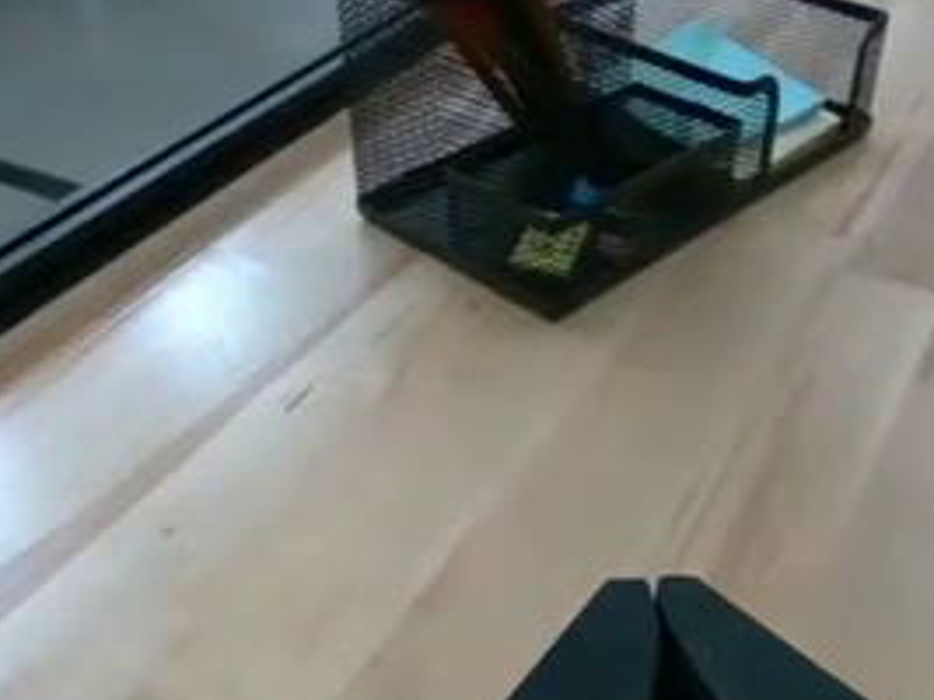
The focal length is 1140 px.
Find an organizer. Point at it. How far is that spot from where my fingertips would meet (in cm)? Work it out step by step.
Where the fingertips would meet: at (672, 638), depth: about 11.0 cm
Organizer: at (687, 148), depth: about 41.9 cm
Forward = object depth - fingertip depth = 41.9 - 11.0 = 30.9 cm
Right of the fingertips: about 3.4 cm
Down from the fingertips: about -12.7 cm
Straight-line distance = sqrt(forward^2 + right^2 + down^2) = sqrt(30.9^2 + 3.4^2 + (-12.7)^2) = 33.6 cm
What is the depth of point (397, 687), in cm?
27.2
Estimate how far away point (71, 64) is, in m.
2.62
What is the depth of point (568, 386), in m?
0.36
